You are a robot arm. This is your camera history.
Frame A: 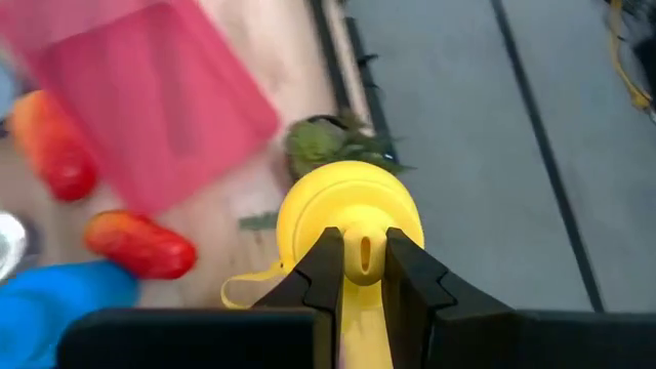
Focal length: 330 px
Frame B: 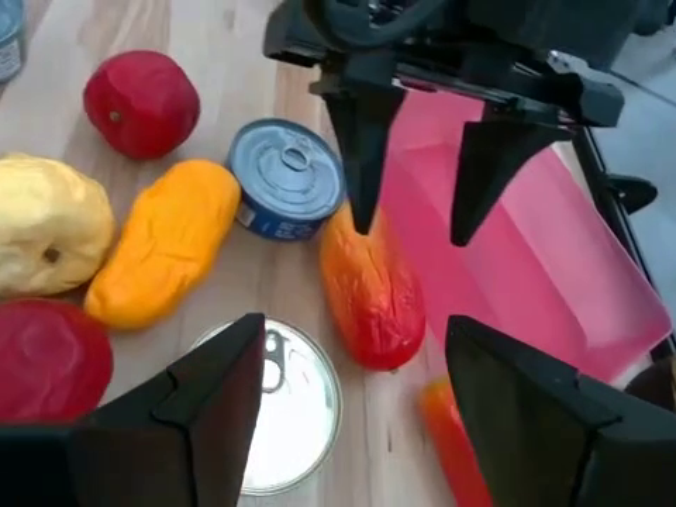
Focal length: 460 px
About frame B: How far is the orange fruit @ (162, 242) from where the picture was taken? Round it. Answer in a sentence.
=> In camera coordinates, the orange fruit @ (162, 242) has a depth of 23 cm.
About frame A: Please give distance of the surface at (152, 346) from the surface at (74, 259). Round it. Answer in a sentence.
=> The surface at (74, 259) lies at a distance from the surface at (152, 346) of about 42 cm.
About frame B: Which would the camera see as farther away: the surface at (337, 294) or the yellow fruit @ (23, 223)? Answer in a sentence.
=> Of the surface at (337, 294) and the yellow fruit @ (23, 223), the one farther from the camera is the surface at (337, 294).
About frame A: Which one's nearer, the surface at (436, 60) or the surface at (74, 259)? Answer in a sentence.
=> Depth-wise, of the surface at (436, 60) and the surface at (74, 259), the nearer is the surface at (74, 259).
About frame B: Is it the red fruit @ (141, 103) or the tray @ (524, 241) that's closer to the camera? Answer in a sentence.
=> The nearer to the camera, of the red fruit @ (141, 103) and the tray @ (524, 241), is the red fruit.
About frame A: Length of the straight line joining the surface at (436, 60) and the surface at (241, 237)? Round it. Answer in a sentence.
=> The real-world distance between the surface at (436, 60) and the surface at (241, 237) is approximately 151 cm.
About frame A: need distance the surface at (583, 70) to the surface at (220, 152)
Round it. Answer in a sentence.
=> The direct distance between the surface at (583, 70) and the surface at (220, 152) works out to 225 cm.
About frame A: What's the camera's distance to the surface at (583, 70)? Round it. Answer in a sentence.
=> The depth of the surface at (583, 70) is 189 cm.
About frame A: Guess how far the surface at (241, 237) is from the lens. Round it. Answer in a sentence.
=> The camera's distance to the surface at (241, 237) comes out to 41 cm.
